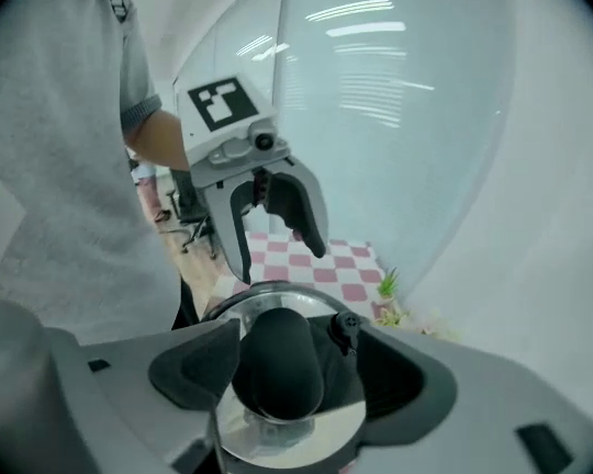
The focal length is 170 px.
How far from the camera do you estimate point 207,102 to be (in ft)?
0.41

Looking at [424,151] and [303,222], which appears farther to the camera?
[424,151]

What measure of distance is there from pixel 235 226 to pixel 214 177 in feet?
0.17

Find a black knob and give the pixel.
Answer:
(280, 360)

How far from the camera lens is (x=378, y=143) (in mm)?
569

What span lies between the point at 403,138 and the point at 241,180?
63.1 centimetres

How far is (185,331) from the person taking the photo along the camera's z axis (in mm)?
58

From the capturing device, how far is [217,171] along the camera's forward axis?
0.472ft

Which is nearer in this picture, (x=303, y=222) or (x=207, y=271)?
(x=303, y=222)

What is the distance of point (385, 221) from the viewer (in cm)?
66.7

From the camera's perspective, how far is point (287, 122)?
0.85m

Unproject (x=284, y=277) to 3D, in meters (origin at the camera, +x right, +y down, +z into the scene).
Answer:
(-0.038, 0.131, 0.537)

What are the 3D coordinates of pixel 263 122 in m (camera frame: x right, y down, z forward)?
(-0.032, -0.111, 0.142)

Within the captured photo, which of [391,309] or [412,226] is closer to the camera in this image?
[391,309]

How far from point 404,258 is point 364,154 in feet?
1.58

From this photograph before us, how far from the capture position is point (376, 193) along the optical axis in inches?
25.92

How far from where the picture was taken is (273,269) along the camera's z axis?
559 millimetres

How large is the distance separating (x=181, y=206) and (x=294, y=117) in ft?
5.04
